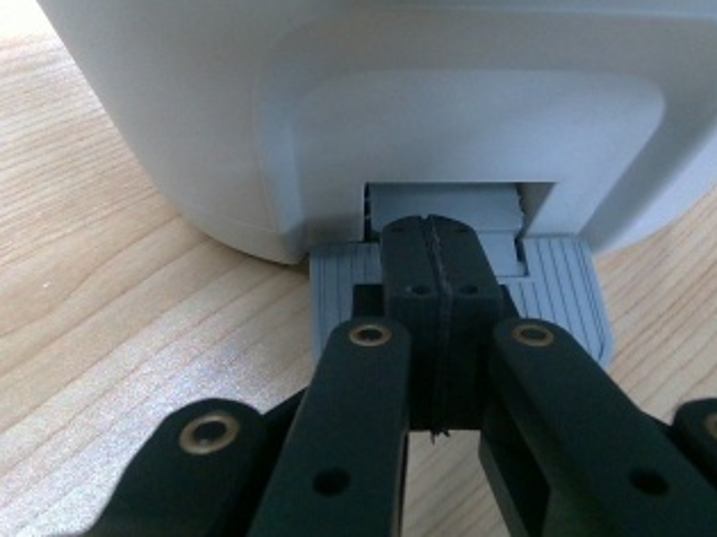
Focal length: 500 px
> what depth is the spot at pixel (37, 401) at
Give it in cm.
11 centimeters
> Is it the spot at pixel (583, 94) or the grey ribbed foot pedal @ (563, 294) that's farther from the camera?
The grey ribbed foot pedal @ (563, 294)
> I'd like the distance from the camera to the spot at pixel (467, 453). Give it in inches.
4 inches
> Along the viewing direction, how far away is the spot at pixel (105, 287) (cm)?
13 centimeters
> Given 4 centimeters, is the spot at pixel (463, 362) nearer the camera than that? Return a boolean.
False
